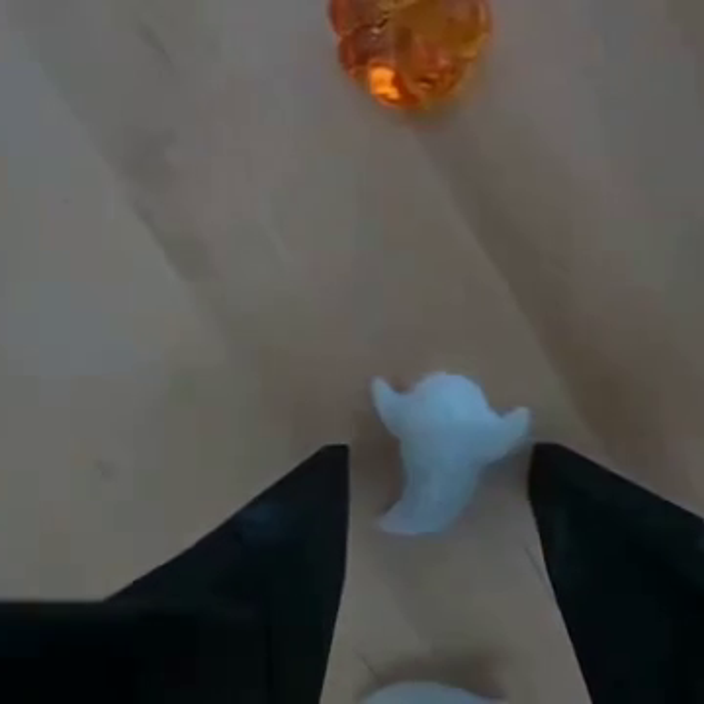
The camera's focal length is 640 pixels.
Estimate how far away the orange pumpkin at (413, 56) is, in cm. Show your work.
Real span ≈ 1.9 cm
Edge pixels: (339, 56), (480, 56)
Apparent span = 480 - 339 = 141 px
Depth = focal length * real span / apparent span = 640 * 1.9 / 141 = 8.6 cm
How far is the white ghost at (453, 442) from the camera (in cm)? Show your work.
Real span ≈ 2.4 cm
Edge pixels: (449, 375), (459, 517)
Apparent span = sqrt((459 - 449)^2 + (517 - 375)^2) = 142 px
Depth = focal length * real span / apparent span = 640 * 2.4 / 142 = 10.8 cm
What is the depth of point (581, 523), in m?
0.087
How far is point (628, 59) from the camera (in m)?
0.088
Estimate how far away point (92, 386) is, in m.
0.107
